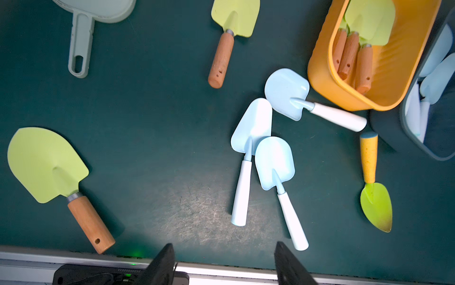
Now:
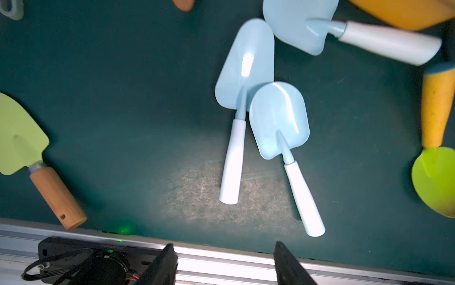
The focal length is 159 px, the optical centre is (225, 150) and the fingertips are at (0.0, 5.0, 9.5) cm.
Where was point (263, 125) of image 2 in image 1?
[263, 165]
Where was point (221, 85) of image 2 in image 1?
[235, 136]
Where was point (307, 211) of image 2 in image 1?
[295, 230]
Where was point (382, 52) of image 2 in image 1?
[335, 122]
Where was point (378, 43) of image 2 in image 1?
[332, 116]
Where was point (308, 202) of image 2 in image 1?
[296, 223]
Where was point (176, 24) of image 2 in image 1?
[205, 94]
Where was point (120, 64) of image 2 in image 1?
[159, 117]
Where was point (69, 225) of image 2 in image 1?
[103, 249]
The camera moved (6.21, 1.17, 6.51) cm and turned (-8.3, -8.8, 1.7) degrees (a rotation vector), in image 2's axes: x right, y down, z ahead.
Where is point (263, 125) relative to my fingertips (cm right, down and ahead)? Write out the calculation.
Same point in image 1: (263, 165)
Lens distortion: small
Without the rotation = (263, 165) rotated by (8.3, 8.8, -1.7) degrees = (290, 140)
Parallax in x = 290 - 263 = 27 px
Pixels from centre = 290 - 225 = 65 px
Depth = (focal length * move right - pixels from centre * move ahead) / parallax = (159 * 6.21 - 65 * 6.51) / 27 = (987.39 - 423.15) / 27 = 564.24 / 27 = 20.9 cm
Right of the camera ≈ 5.0 cm
Down from the camera ≈ -3.1 cm
From the fingertips = (right, down, depth) - fingertips = (5.0, -3.1, 20.9) - (0.0, 5.0, 9.5) = (5.0, -8.1, 11.4) cm
Between the fingers? no
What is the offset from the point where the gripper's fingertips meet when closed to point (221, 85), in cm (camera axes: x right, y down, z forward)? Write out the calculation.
Same point in image 1: (235, 136)
Lens distortion: small
Without the rotation = (235, 136) rotated by (8.3, 8.8, -1.7) degrees = (260, 111)
Parallax in x = 260 - 221 = 39 px
Pixels from centre = 260 - 225 = 35 px
Depth = (focal length * move right - pixels from centre * move ahead) / parallax = (159 * 6.21 - 35 * 6.51) / 39 = (987.39 - 227.85) / 39 = 759.54 / 39 = 19.5 cm
Right of the camera ≈ -0.4 cm
Down from the camera ≈ -7.4 cm
From the fingertips = (right, down, depth) - fingertips = (-0.4, -7.4, 19.5) - (0.0, 5.0, 9.5) = (-0.4, -12.4, 10.0) cm
Between the fingers? no
